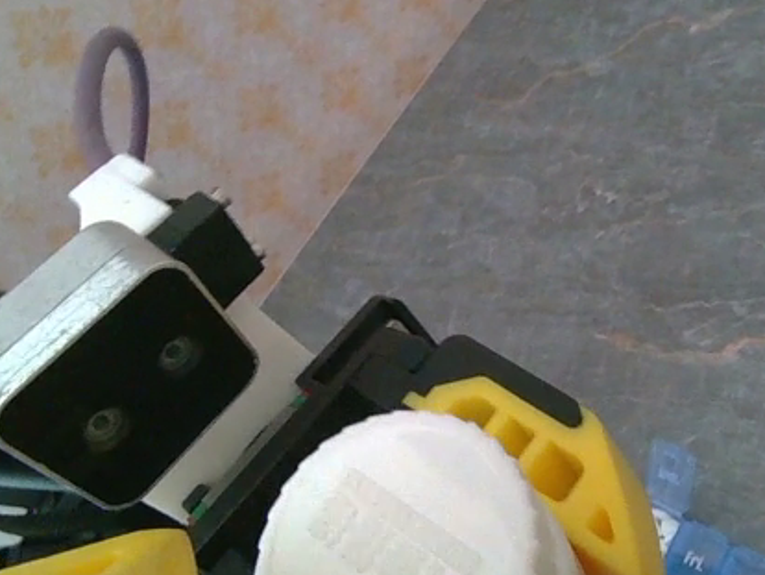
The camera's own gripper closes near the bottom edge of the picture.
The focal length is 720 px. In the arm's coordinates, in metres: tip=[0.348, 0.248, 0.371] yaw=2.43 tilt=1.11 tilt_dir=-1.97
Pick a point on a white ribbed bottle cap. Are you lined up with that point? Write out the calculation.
White ribbed bottle cap: pixel (414, 572)
Where the gripper would land if it went straight down: (493, 568)
Offset right in the picture ~ -0.010 m
Offset up in the picture ~ -0.001 m
Picture right, in the arm's axes = (cos(yaw), sin(yaw)) = (cos(2.43), sin(2.43)) = (-0.757, 0.653)
Picture up, in the arm's axes = (-sin(yaw), cos(yaw)) = (-0.653, -0.757)
Move = offset right * picture right + offset up * picture up = -0.010 * (-0.757, 0.653) + (-0.001) * (-0.653, -0.757) = (0.008, -0.006) m
Target = tip + move = (0.348, 0.248) + (0.008, -0.006) = (0.356, 0.242) m
Distance to move = sqrt(0.008**2 + (-0.006)**2) = 0.010 m
Lined up (within 0.02 m)? 0.010 < 0.02, so yes
